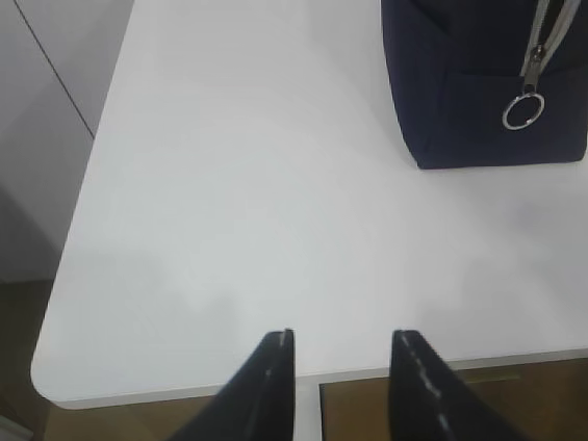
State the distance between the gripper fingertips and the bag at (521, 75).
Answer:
Approximately 30.6 cm.
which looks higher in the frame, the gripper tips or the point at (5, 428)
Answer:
The gripper tips.
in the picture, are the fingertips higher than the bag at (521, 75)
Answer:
No.
